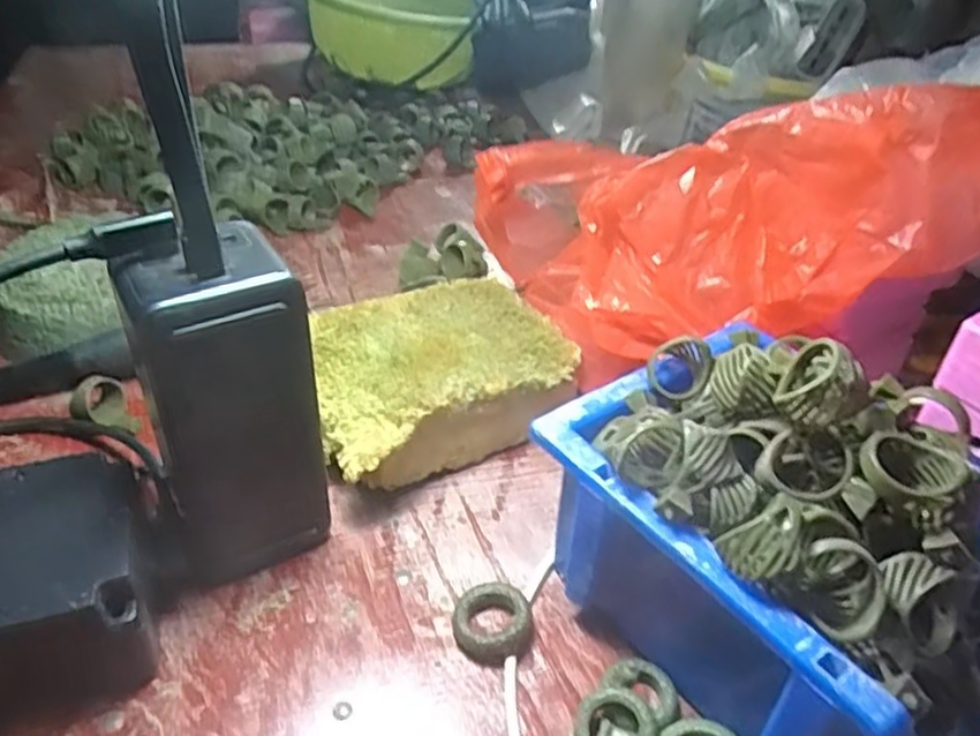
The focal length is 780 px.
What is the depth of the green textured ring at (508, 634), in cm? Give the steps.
Opposite edges: (495, 581), (494, 666)
Physical span ~ 3.3 cm
Apparent span = sqrt((495 - 494)**2 + (666 - 581)**2) = 85 px
Distance = focal length * physical span / apparent span = 780 * 3.3 / 85 = 30.3 cm
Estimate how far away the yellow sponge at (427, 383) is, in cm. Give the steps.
Opposite edges: (319, 407), (579, 349)
Physical span ~ 13.4 cm
Apparent span = sqrt((579 - 319)**2 + (407 - 349)**2) = 266 px
Distance = focal length * physical span / apparent span = 780 * 13.4 / 266 = 39.3 cm
